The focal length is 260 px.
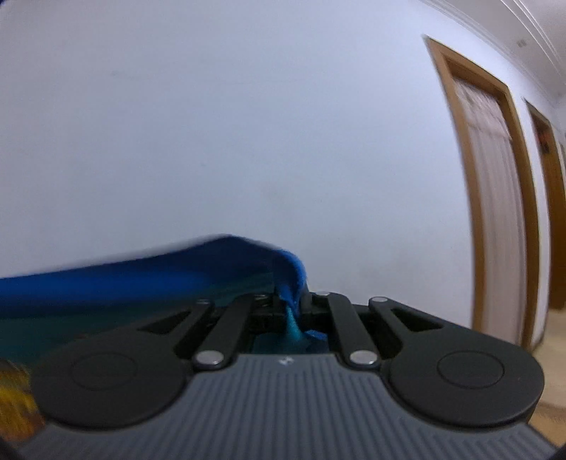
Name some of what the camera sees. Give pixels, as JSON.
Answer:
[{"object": "garment", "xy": [123, 283]}]

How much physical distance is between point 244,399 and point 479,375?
5.7 centimetres

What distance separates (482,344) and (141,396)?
3.52 inches

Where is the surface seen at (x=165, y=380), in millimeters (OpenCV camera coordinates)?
(-29, 31, 51)

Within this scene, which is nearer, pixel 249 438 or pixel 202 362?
pixel 249 438

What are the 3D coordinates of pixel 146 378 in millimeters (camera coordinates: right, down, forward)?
(-34, 31, 50)

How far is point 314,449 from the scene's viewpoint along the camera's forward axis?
35mm

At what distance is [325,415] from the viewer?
0.044 metres

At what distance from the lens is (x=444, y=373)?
0.050 metres

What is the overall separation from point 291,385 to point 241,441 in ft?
0.061

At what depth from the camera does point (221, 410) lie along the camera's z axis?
4.4 cm

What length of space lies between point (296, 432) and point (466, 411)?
36mm

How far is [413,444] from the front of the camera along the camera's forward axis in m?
0.033

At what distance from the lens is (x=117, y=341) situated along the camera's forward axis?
61mm

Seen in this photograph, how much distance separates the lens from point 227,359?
0.060m

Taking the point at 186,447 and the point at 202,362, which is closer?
the point at 186,447

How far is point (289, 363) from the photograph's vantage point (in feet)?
0.198

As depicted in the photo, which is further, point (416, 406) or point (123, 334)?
point (123, 334)
